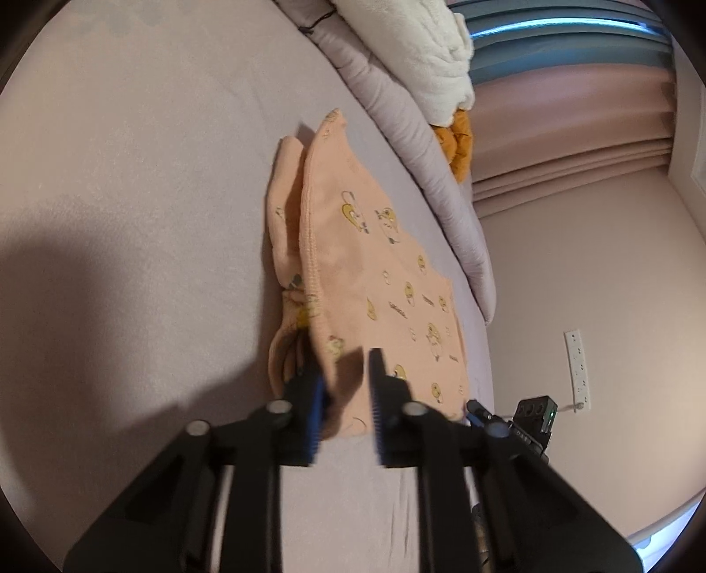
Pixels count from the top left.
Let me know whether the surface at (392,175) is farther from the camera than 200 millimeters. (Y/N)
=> Y
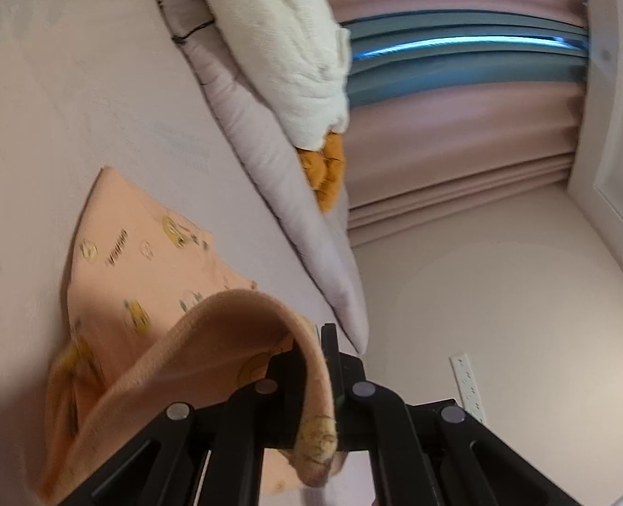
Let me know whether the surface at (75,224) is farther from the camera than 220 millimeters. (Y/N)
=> N
